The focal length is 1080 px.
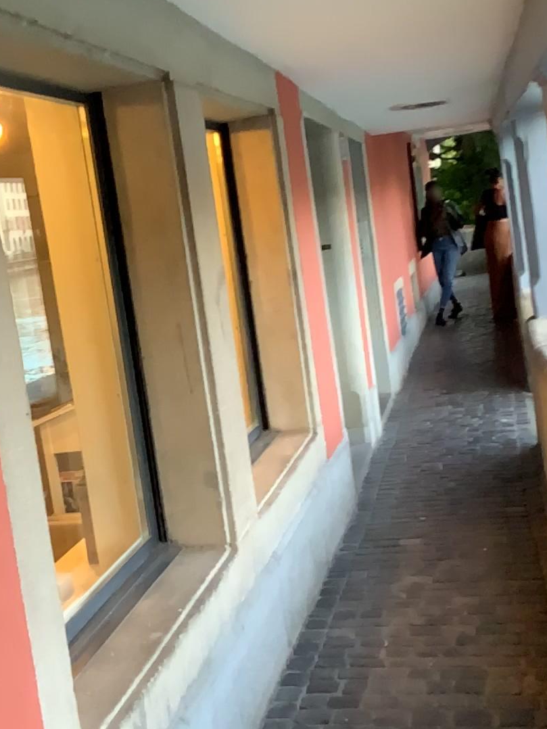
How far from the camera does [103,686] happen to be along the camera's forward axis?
7.48ft

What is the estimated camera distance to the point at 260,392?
4.71 meters

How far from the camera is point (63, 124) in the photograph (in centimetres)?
315

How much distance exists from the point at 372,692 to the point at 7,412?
5.99 feet

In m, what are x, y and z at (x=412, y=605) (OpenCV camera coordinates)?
(0.50, 0.87, 3.90)

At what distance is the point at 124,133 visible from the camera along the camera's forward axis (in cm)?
306

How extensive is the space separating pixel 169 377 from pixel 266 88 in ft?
5.80

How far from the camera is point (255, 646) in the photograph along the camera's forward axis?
129 inches

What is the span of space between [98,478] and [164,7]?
140 cm

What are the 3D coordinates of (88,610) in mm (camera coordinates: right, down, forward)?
(-463, 615, 2684)

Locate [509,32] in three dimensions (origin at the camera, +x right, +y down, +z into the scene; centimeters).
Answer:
(89, -126, 410)

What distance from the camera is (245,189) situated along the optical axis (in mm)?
4511

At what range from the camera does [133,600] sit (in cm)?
279

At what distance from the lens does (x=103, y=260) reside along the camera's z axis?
124 inches

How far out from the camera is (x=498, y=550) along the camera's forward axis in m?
4.39
